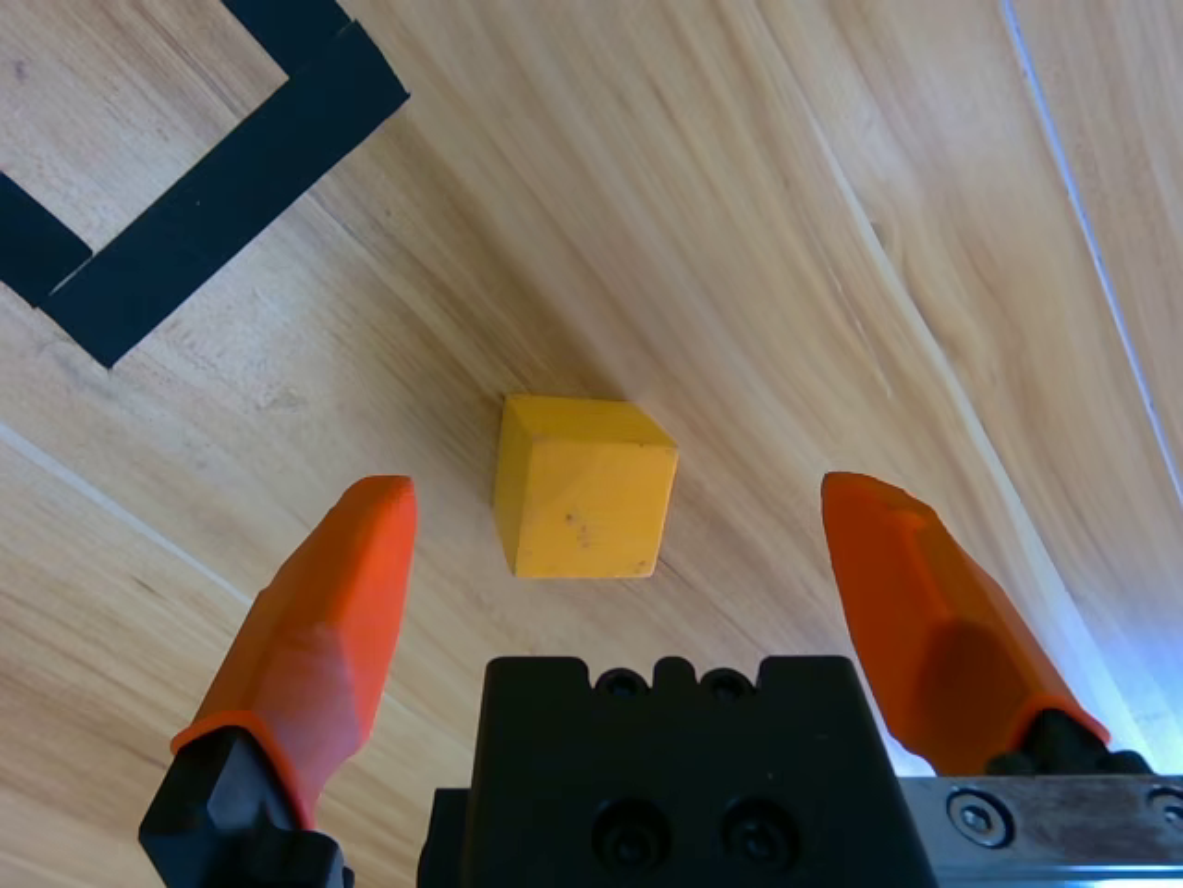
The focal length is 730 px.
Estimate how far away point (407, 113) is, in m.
0.18
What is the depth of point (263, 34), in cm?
16.5
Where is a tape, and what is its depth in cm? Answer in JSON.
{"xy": [204, 202], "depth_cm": 17.4}
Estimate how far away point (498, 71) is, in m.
0.18
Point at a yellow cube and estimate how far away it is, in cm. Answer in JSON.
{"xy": [583, 485], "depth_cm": 18.7}
